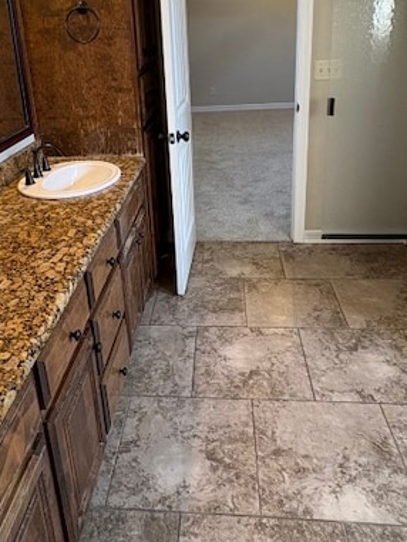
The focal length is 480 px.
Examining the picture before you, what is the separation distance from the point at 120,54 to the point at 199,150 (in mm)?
3239

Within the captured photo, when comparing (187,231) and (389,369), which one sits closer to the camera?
(389,369)

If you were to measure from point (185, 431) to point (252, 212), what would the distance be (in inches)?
83.8

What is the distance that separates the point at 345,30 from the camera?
8.90ft

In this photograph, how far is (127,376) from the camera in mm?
2240

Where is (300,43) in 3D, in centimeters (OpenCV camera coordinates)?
(58, -137, 274)

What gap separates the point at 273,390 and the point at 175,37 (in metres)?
1.72

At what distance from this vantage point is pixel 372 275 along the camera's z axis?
2.95 meters

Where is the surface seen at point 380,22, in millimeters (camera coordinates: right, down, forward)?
(1022, -1462, 2679)

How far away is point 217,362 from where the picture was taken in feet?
7.60

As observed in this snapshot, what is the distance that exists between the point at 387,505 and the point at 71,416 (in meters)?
1.05

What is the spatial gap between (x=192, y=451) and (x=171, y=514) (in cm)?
25

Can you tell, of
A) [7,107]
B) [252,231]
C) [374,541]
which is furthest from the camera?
[252,231]

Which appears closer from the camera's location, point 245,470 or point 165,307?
point 245,470

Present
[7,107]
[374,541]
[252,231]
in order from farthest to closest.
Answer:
[252,231]
[7,107]
[374,541]

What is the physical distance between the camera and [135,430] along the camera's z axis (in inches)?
78.3

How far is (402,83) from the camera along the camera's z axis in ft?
9.30

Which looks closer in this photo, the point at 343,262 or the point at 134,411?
the point at 134,411

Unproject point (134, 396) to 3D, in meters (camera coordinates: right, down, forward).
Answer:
(-0.30, 0.50, 2.14)

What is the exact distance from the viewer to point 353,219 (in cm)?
326

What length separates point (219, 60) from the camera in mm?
6536

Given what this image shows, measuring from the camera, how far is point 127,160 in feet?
7.42

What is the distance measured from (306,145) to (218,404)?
1.75 metres
